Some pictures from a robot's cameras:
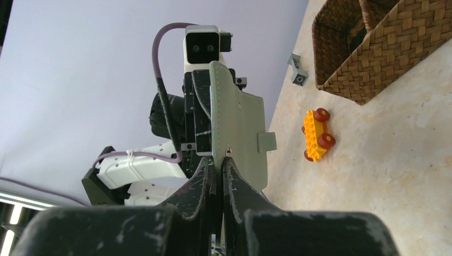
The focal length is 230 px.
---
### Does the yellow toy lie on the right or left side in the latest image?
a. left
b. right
b. right

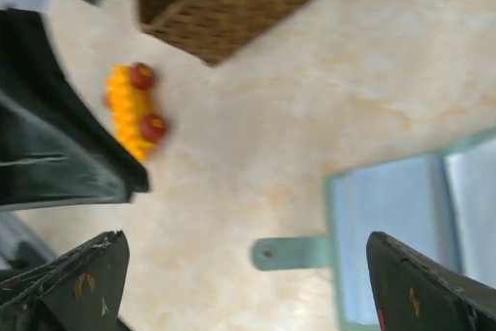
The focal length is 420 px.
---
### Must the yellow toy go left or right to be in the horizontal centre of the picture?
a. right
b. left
a. right

